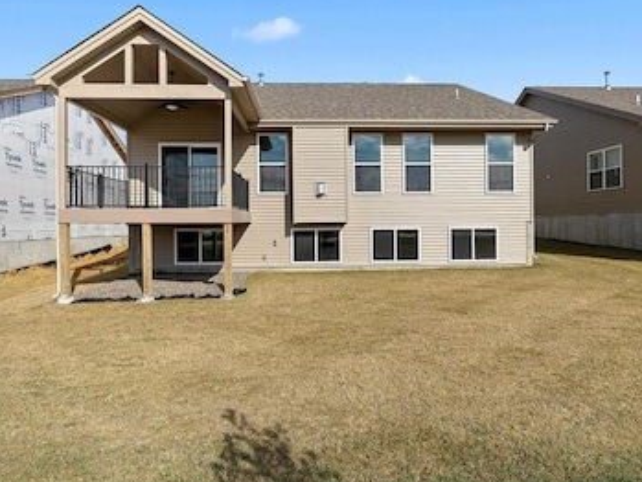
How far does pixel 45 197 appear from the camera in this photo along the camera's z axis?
21.6 meters

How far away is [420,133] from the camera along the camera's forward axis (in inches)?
630

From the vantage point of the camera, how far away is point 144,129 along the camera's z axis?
600 inches

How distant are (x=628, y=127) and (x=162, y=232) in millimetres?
16694

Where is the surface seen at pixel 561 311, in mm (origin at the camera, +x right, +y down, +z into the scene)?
(4381, 1274, 9939)

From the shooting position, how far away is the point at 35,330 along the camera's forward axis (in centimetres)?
945

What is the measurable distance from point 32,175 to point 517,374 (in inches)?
778

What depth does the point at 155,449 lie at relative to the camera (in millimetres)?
5189

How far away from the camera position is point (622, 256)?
1759cm

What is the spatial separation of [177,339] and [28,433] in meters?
3.19

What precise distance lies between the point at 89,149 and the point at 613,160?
22903mm

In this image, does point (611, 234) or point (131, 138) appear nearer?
point (131, 138)

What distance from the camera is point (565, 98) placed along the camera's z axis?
73.7ft

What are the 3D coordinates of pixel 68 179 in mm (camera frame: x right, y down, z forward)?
(-6104, -1507, 13052)

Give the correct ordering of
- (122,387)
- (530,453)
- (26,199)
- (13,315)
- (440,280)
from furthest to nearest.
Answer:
(26,199)
(440,280)
(13,315)
(122,387)
(530,453)

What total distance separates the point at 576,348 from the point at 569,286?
204 inches

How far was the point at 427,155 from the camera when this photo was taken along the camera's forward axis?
631 inches

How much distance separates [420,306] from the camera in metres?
10.8

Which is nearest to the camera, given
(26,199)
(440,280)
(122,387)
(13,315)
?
(122,387)

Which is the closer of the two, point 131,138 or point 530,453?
point 530,453

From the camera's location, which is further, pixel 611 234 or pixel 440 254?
pixel 611 234

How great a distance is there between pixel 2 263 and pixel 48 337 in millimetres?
11632

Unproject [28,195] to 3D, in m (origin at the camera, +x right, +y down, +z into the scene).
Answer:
(-11.08, -1.73, 20.44)
